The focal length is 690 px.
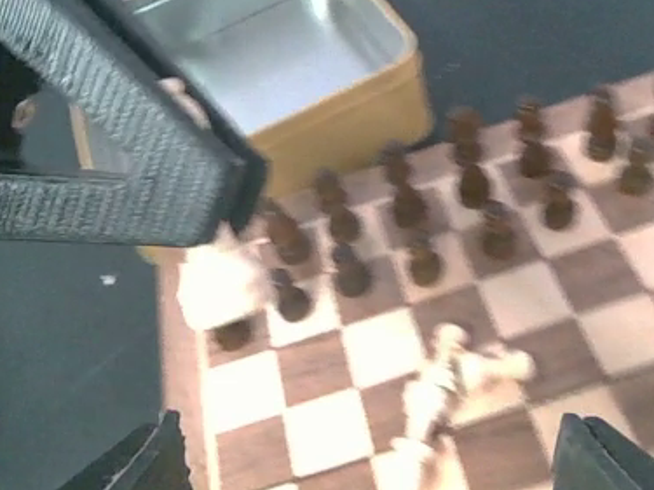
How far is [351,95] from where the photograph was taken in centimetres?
33.7

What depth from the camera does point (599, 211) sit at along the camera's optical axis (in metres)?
0.29

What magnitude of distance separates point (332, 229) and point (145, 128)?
0.21m

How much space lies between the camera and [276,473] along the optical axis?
10.43 inches

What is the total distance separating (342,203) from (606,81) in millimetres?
177

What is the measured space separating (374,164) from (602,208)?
0.409ft

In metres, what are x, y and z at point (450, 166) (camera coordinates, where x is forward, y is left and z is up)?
(0.333, -0.061, 0.039)

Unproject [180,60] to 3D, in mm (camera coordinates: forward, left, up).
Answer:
(485, 104, 132)

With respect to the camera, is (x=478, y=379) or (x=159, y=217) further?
(x=478, y=379)

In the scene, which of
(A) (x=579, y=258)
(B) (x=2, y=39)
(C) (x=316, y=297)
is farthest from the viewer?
(C) (x=316, y=297)

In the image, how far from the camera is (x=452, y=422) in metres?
0.26

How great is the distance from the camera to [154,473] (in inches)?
3.24

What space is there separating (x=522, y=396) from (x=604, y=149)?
0.12 m

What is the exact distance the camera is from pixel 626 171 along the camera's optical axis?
28.8 centimetres

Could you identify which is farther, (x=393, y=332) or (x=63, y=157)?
(x=63, y=157)

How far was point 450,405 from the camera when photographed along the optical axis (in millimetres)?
262

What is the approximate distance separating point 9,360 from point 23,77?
0.884 ft

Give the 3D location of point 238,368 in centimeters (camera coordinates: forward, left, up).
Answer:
(29.7, 3.8, -5.3)

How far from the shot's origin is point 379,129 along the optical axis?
0.36 m

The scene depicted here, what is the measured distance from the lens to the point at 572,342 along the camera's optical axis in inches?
10.32

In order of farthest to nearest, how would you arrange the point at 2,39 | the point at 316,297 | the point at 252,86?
1. the point at 252,86
2. the point at 316,297
3. the point at 2,39

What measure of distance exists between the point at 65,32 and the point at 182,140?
0.90 inches

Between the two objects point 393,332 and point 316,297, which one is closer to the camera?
point 393,332
